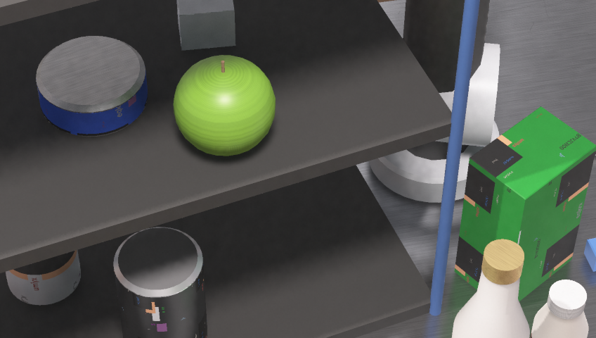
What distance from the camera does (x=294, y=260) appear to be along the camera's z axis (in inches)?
55.27

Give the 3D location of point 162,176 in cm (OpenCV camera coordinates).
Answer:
(-10.3, 0.6, 116.1)

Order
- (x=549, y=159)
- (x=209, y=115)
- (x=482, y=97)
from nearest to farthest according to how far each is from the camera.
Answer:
(x=209, y=115) < (x=549, y=159) < (x=482, y=97)

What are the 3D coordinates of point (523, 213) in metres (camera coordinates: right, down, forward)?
(0.190, 0.037, 1.282)

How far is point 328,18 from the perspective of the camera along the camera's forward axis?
50.42 inches

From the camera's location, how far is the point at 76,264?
4.462 feet

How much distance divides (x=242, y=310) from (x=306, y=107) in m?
0.240

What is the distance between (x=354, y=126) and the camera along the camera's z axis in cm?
119.7

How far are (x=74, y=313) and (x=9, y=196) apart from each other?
24.2cm

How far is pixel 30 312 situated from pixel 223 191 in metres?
0.301

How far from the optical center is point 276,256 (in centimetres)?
140.7

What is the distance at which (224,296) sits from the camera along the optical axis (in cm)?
137.6

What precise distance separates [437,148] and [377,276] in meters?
0.143

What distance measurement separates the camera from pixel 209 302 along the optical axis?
53.99 inches

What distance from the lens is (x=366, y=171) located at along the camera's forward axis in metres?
1.498

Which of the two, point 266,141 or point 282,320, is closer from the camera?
point 266,141

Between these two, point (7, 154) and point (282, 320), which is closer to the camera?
point (7, 154)
